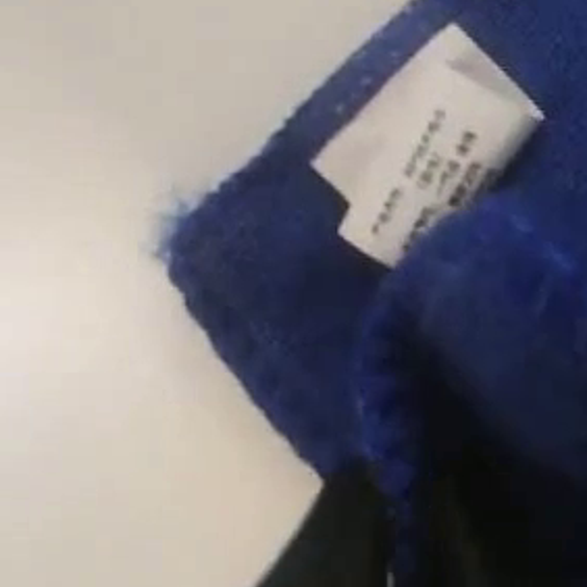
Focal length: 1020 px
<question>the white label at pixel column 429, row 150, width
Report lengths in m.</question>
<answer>About 0.019 meters.</answer>
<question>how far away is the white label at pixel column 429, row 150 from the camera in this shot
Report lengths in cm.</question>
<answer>About 13.0 centimeters.</answer>
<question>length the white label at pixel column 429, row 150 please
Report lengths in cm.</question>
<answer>About 3.0 centimeters.</answer>
